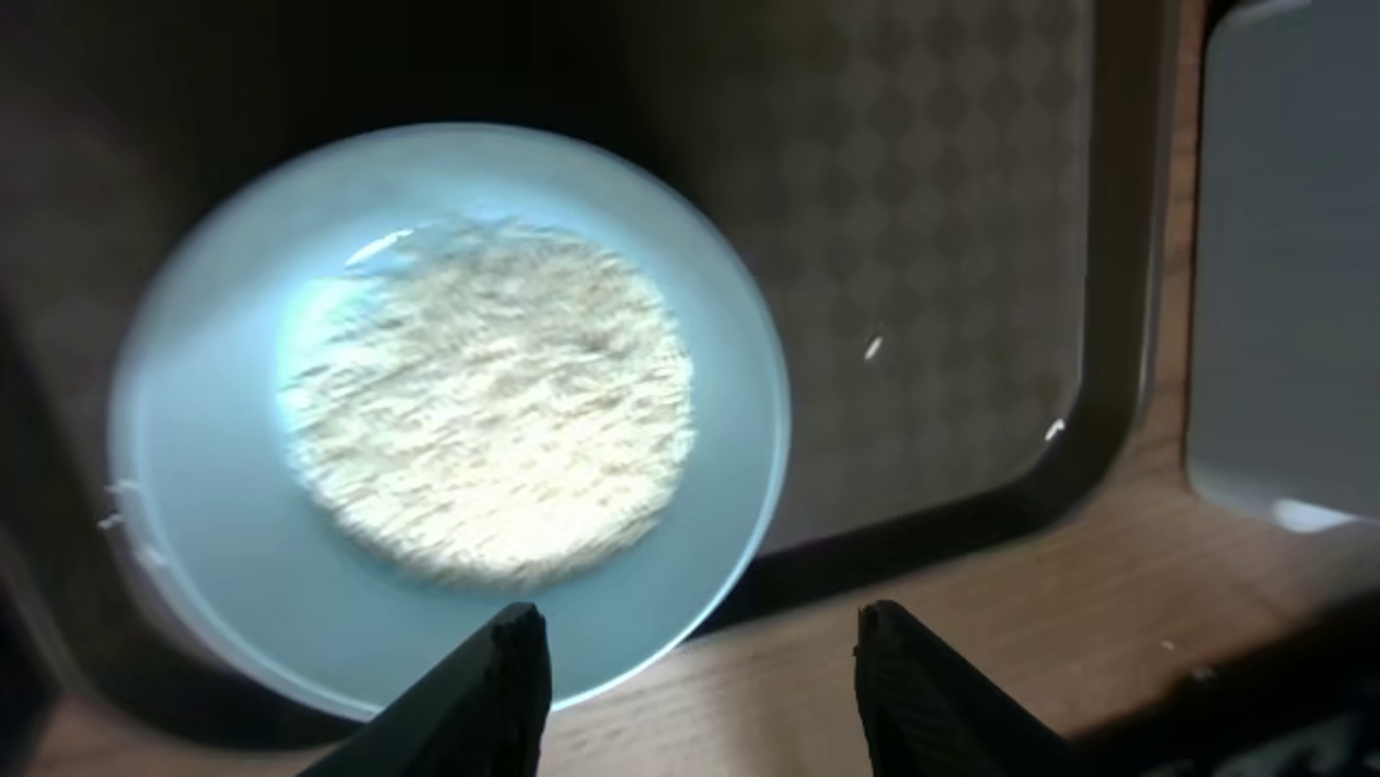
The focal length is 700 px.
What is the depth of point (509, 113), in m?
0.16
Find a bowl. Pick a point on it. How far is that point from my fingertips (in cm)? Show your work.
Where the fingertips would meet: pixel (688, 638), depth ~ 9.5 cm
Bowl: pixel (333, 626), depth ~ 14.5 cm
Forward = object depth - fingertip depth = 14.5 - 9.5 = 5.0 cm
Right of the fingertips ~ -7.5 cm
Down from the fingertips ~ 1.6 cm
Distance = sqrt(forward**2 + right**2 + down**2) = sqrt(5.0**2 + (-7.5)**2 + 1.6**2) = 9.2 cm
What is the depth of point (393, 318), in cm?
15.6
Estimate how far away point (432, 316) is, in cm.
15.8
